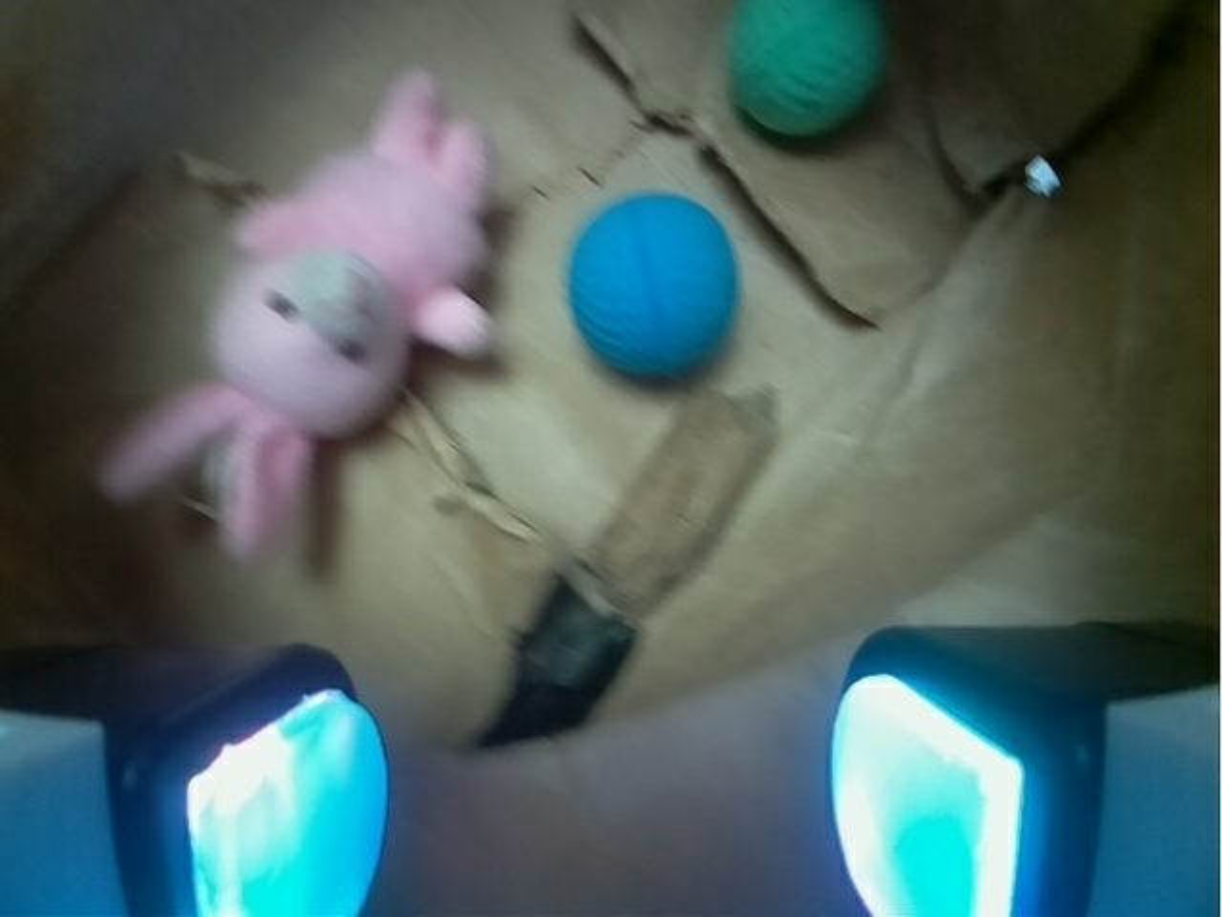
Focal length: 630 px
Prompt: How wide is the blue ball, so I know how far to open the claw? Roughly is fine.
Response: 4 cm

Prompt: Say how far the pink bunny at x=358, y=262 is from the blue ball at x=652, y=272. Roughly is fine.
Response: 6 cm

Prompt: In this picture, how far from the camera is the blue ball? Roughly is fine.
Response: 13 cm

